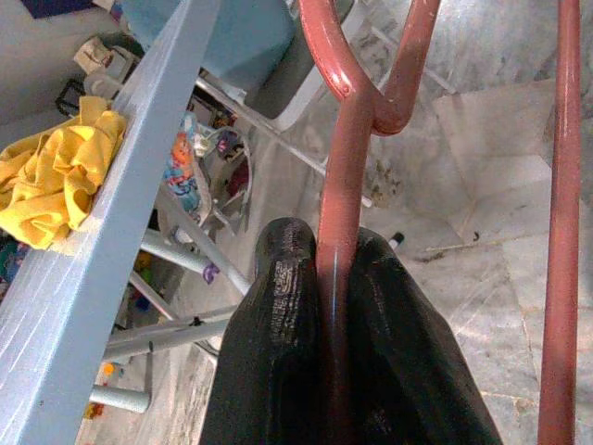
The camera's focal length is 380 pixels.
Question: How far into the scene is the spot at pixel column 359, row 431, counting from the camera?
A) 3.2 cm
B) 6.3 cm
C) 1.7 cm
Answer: B)

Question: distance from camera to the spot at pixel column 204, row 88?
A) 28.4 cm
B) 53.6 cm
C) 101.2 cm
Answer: C)

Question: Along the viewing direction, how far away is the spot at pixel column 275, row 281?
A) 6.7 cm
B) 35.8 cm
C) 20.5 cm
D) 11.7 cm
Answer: A)

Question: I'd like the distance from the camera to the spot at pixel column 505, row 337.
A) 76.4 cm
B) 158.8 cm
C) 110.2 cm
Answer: A)

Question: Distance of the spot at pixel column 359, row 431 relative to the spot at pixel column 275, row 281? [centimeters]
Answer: 2.9 cm.

